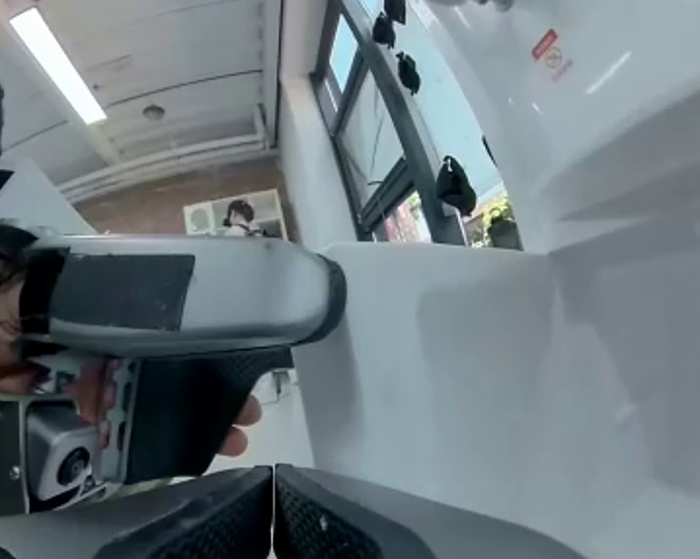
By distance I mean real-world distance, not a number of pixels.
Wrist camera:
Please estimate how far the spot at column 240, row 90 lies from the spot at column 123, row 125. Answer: About 1.278 m
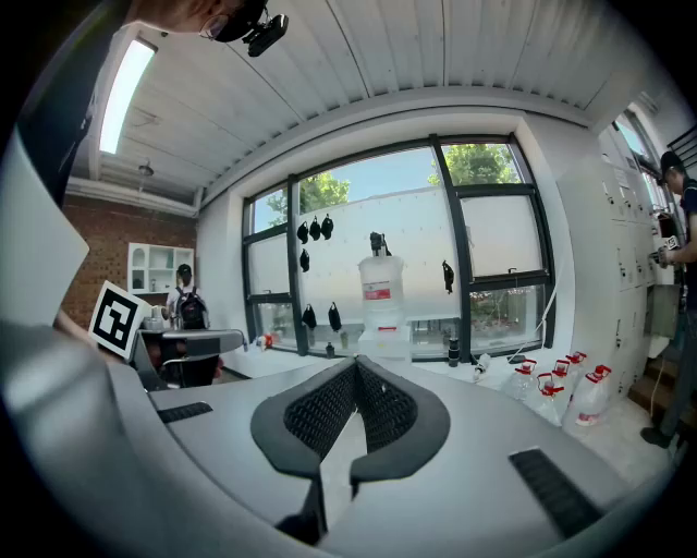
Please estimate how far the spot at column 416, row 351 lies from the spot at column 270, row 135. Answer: About 2.833 m
